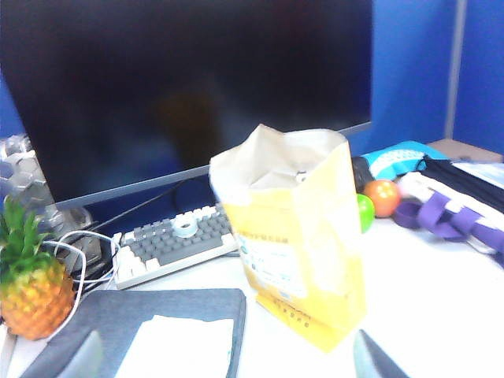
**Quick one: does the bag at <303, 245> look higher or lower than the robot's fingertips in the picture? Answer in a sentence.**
The bag at <303, 245> is higher in the picture.

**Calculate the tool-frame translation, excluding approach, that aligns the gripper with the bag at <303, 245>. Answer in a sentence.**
The gripper should go 5 cm right and 15 cm down.

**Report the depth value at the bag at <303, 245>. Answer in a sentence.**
Its depth is about 37 cm.

